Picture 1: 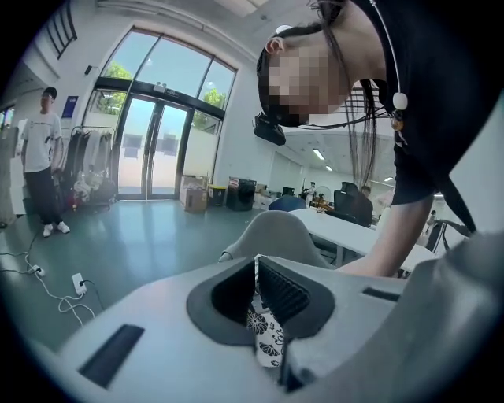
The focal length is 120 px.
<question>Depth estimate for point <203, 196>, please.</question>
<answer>8.1 feet</answer>
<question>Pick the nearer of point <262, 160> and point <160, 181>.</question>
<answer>point <160, 181></answer>
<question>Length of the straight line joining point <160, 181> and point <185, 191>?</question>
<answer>3.0 feet</answer>
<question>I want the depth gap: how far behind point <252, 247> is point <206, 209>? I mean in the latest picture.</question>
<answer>7.2 feet</answer>
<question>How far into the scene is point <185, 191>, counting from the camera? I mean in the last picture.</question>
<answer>7.4 feet</answer>
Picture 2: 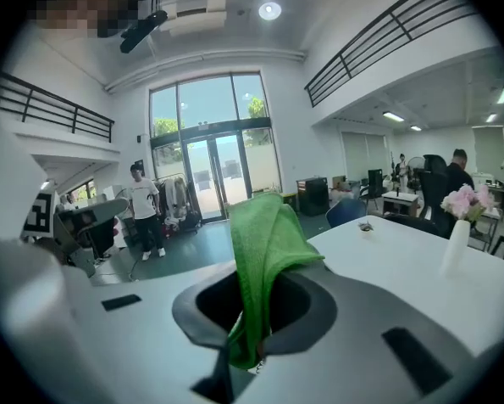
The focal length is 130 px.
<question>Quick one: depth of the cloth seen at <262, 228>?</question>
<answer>0.3 feet</answer>
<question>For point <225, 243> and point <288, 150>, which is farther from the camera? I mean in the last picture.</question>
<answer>point <288, 150></answer>
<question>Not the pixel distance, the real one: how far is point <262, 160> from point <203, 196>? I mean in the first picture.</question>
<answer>8.4 feet</answer>
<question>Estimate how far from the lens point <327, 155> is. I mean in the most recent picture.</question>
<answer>10.8 feet</answer>
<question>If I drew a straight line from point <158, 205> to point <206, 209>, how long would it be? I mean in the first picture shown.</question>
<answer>3.6 feet</answer>
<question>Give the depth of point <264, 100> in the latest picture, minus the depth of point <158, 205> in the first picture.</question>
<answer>3.0 feet</answer>
